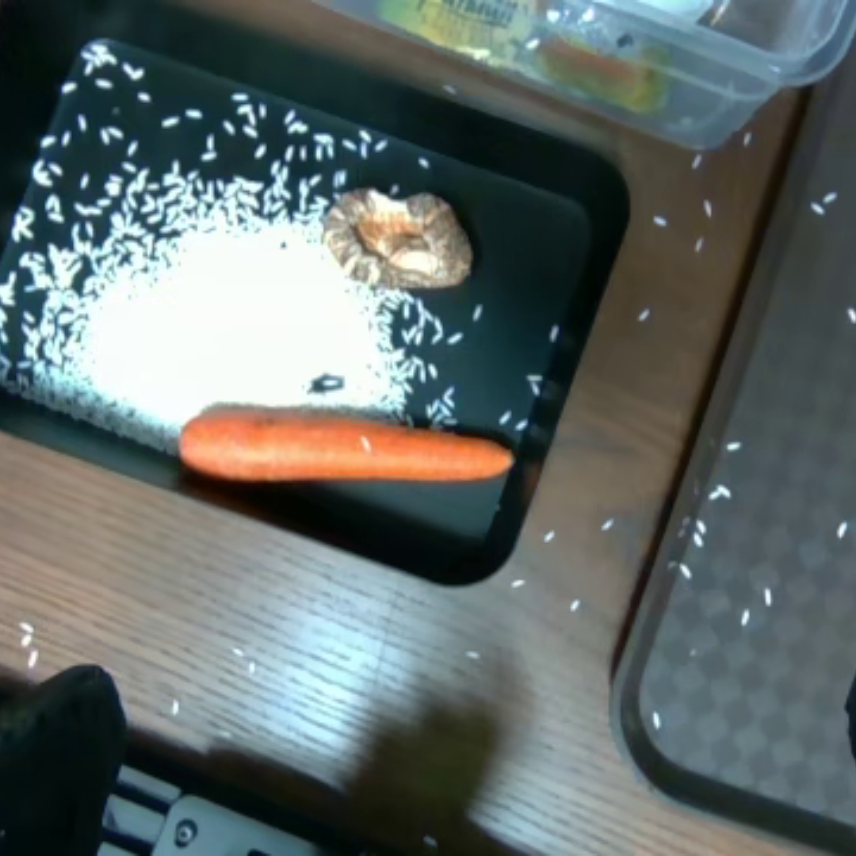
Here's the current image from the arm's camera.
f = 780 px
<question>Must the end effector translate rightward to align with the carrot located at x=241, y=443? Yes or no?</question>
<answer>no</answer>
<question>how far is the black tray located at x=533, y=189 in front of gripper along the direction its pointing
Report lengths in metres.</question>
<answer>That'd be 0.291 metres.</answer>
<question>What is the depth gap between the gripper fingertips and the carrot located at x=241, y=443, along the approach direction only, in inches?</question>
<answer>About 8.4 inches, forward only.</answer>
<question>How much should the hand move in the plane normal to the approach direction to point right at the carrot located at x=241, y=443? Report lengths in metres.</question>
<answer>Move the gripper 0.102 metres left and 0.073 metres down.</answer>
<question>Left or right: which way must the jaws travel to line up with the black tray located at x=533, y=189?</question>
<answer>Should be right.</answer>
